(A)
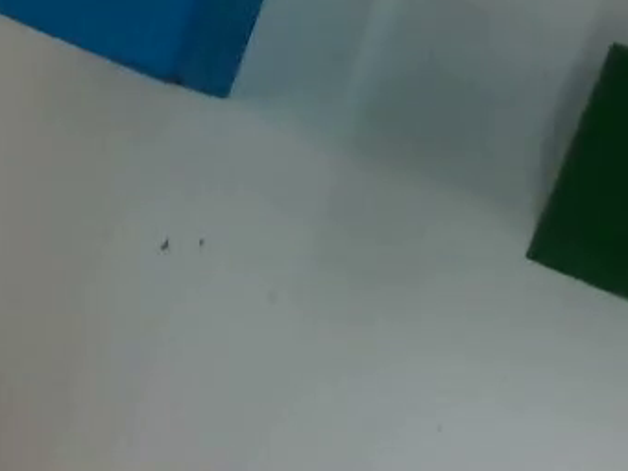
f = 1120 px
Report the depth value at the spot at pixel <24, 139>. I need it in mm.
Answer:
roughly 318 mm
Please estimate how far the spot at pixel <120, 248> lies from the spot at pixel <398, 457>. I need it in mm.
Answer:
roughly 95 mm
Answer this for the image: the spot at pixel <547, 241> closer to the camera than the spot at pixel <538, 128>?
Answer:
yep
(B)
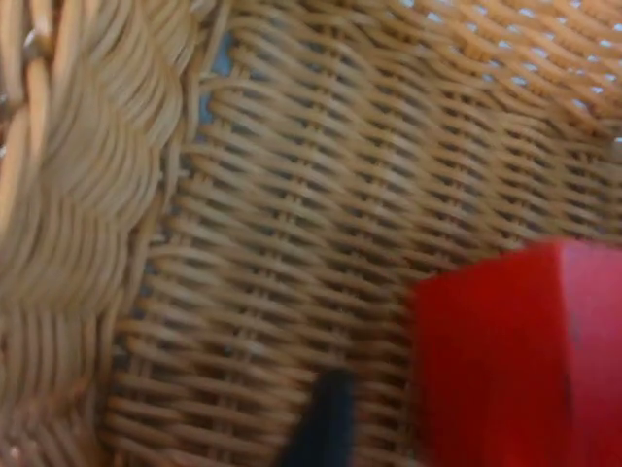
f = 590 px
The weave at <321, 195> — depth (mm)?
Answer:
roughly 162 mm
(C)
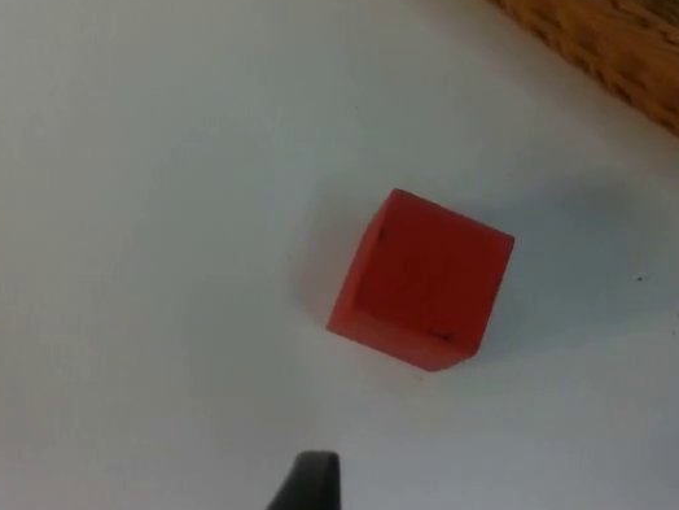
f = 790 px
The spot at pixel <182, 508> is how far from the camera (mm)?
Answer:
roughly 289 mm
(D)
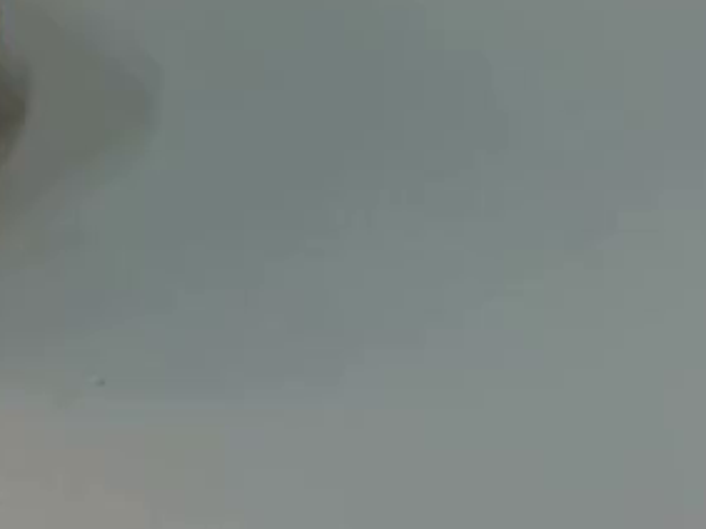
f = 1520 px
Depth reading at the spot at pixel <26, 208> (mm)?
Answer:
roughly 567 mm
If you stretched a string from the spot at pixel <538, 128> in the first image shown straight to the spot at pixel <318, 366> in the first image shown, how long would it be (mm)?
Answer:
roughly 85 mm
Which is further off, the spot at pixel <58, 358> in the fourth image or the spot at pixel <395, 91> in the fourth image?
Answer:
the spot at pixel <395, 91> in the fourth image
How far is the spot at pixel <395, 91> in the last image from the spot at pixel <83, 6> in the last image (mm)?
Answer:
roughly 146 mm
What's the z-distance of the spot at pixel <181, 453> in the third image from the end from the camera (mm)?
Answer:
roughly 136 mm
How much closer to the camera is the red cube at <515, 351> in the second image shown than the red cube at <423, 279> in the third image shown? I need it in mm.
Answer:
147 mm
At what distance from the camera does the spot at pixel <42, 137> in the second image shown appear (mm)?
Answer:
roughly 90 mm
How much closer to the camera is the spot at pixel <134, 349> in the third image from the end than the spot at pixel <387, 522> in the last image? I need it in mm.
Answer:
322 mm
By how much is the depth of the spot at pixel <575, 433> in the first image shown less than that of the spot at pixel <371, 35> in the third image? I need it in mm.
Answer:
77 mm
